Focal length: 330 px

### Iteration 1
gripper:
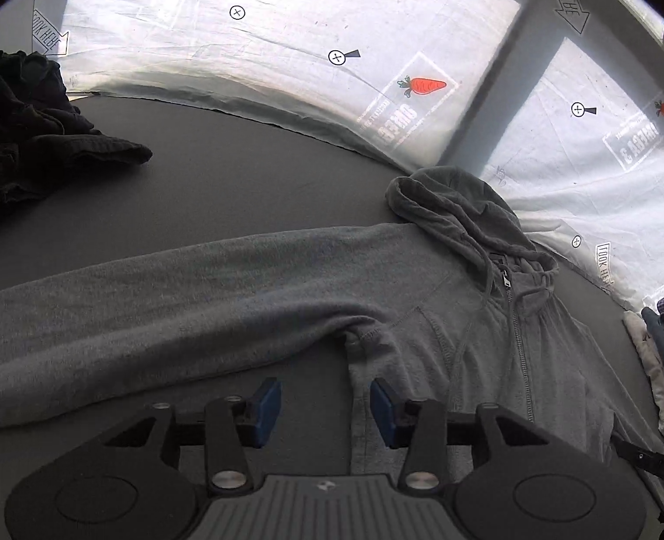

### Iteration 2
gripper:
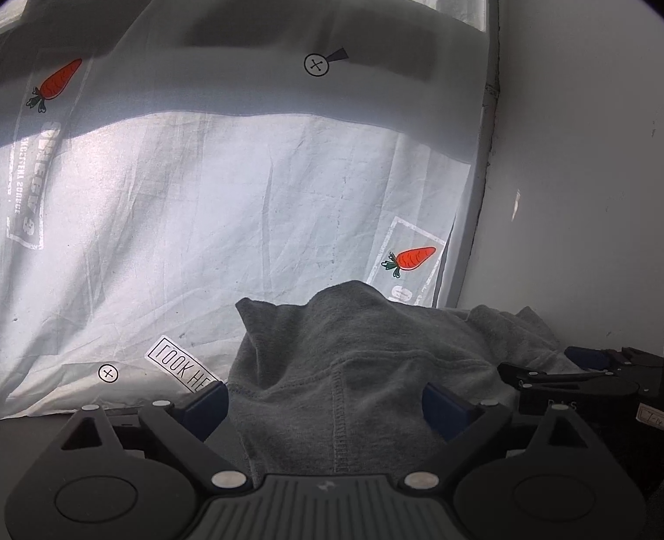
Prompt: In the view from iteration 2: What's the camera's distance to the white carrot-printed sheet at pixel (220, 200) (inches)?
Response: 12.3 inches

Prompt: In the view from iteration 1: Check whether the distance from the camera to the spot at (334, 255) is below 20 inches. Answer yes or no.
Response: yes

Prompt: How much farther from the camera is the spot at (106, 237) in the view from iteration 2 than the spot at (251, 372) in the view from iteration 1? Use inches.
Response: 3.1 inches

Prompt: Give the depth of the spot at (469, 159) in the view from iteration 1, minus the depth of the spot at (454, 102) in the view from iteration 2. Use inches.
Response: 5.8 inches

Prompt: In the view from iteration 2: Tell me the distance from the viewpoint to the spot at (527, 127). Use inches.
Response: 14.2 inches

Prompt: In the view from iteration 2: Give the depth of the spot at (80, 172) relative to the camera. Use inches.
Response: 9.4 inches

